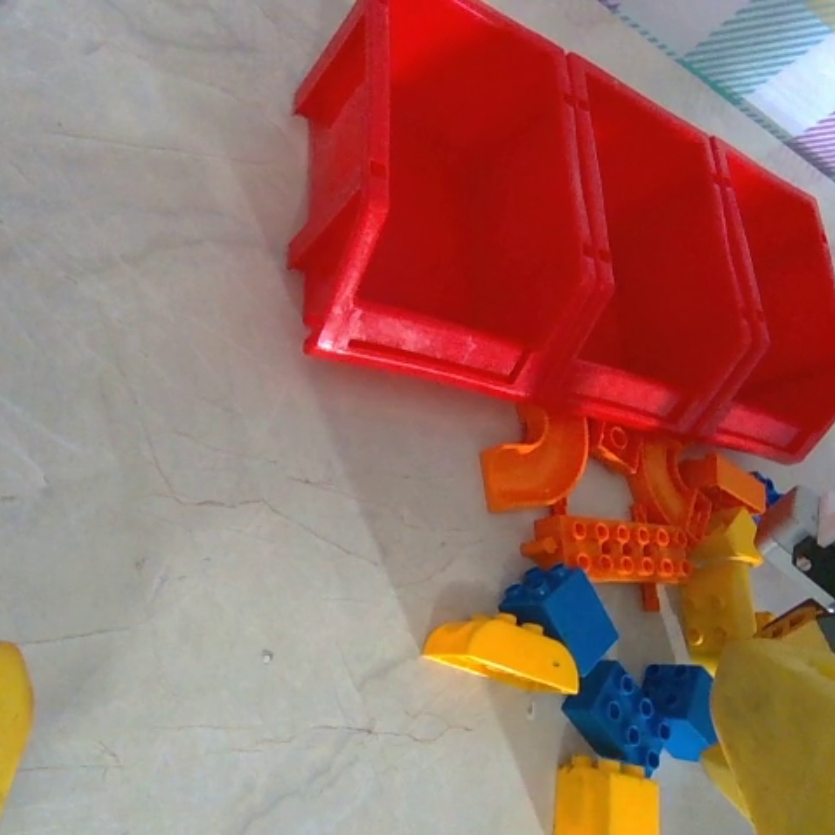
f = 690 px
Question: Please report the left/right offset of the yellow lego at <491, 647> from the gripper. Use mm. Reply in plain English.
Answer: 52 millimetres to the right to line up with the yellow lego at <491, 647>.

Question: What's the approach distance from the fingertips to the yellow lego at <491, 647> (mm)? Reply in plain English.
Answer: About 143 millimetres, forward only.

